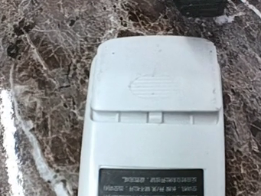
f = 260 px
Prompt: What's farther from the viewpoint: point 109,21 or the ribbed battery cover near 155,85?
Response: point 109,21

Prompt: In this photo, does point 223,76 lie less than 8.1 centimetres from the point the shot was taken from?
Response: Nope.

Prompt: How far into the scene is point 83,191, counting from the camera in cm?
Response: 8.7

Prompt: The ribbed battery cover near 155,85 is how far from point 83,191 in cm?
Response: 4.7

